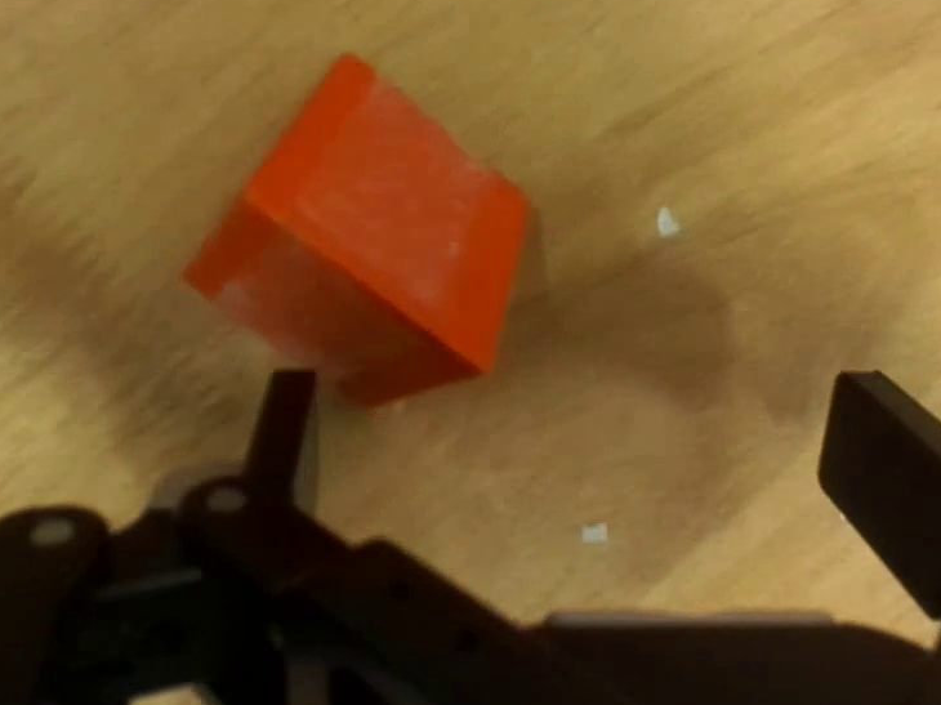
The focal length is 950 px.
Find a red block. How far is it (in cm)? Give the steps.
Location: (358, 258)
Endpoints: (263, 164), (499, 336)
Apparent size = √((499 - 263)² + (336 - 164)²) = 292 px
Real size ≈ 4.1 cm
Depth = focal length · real size / apparent size = 950 · 4.1 / 292 = 13.3 cm
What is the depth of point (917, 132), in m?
0.166
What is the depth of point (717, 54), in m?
0.159
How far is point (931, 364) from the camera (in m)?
0.177
